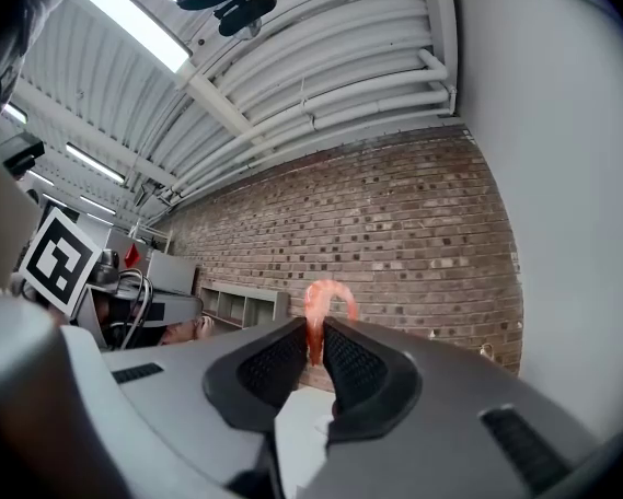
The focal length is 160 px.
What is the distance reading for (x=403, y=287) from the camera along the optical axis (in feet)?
2.630

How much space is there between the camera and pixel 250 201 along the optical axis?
160.2 cm

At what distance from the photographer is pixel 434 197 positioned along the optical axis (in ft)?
2.719

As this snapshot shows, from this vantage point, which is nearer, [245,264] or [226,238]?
[245,264]

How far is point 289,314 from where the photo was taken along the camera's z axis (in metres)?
1.057

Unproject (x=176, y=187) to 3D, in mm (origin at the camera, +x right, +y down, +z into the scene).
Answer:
(-2029, -897, 1987)

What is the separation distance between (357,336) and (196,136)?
2.584 meters

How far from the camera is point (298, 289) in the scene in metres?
1.078

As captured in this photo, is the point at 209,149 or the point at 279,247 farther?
the point at 209,149

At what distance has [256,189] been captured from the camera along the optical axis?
1.618 m

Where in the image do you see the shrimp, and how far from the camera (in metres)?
(326,300), 0.126 metres

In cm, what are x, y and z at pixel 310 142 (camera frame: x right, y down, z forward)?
(-1.0, -90.7, 124.8)

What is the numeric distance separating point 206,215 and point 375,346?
2.498m

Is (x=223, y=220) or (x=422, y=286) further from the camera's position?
(x=223, y=220)

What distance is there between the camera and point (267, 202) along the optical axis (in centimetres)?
146.4

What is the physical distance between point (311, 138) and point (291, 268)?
110.4cm

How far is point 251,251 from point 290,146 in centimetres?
102.6

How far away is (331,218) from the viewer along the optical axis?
111.3cm
